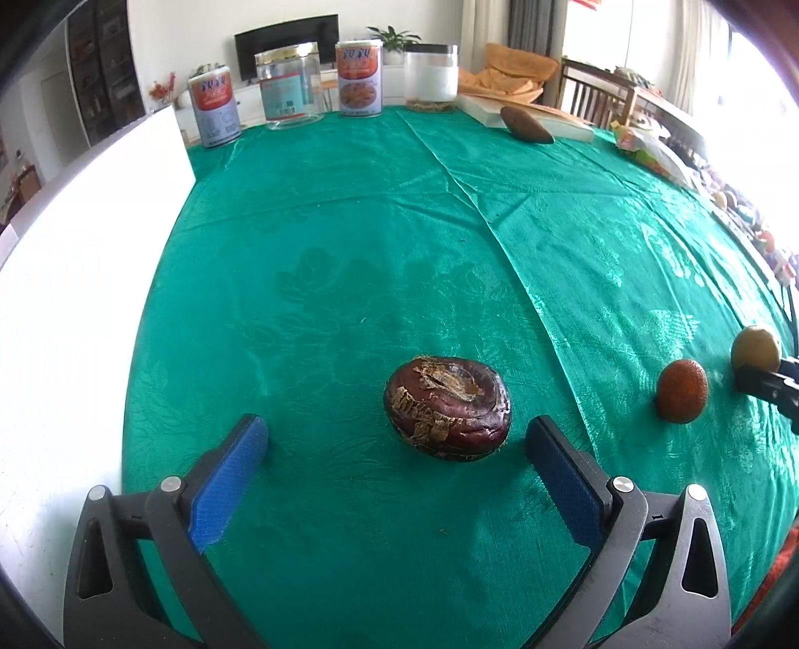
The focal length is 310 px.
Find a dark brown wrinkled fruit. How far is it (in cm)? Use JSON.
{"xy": [448, 406], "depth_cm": 9.0}
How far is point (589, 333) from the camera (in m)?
0.139
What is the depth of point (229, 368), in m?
0.128
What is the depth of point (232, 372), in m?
0.127
